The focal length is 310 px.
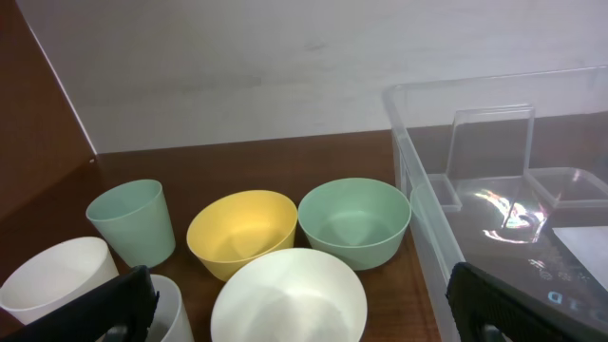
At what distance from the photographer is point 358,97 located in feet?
1.92

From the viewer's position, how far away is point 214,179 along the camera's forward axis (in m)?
0.52

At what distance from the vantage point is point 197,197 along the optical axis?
0.48 meters

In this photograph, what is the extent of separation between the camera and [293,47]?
1.817 ft

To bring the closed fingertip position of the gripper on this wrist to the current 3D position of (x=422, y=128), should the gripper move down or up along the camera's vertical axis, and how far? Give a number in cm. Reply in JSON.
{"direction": "up", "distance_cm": 9.0}

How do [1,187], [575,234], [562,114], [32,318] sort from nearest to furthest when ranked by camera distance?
[32,318] < [575,234] < [562,114] < [1,187]

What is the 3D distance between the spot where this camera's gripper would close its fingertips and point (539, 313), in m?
0.06

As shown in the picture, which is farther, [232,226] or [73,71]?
[73,71]

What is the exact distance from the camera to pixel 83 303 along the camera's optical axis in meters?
0.07

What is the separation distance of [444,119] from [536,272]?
199 millimetres

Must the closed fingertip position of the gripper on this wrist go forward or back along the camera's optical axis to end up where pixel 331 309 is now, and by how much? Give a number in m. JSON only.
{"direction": "forward", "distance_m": 0.177}

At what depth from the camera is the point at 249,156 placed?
586 mm

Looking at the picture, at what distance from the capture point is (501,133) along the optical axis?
393 millimetres

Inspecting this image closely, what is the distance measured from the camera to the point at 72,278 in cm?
28.1

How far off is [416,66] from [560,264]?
38.4 cm

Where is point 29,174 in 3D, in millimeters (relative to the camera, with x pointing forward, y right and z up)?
(553, -500, -4)

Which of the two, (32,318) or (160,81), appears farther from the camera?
(160,81)

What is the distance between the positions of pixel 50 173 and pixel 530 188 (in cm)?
80.7

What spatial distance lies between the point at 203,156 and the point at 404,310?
0.47m

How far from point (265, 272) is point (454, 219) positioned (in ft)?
0.74

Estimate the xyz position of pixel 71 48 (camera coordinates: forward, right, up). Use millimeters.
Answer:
(592, -454, 239)

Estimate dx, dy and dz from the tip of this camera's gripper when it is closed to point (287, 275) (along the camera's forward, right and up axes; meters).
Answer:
(0.190, -0.016, -0.062)

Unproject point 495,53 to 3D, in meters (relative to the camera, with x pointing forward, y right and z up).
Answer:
(0.527, 0.328, 0.204)

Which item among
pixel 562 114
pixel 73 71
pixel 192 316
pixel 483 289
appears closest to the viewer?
pixel 483 289

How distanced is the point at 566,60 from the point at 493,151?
283 mm

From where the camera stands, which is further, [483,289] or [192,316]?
[192,316]

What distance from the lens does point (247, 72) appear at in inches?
22.92
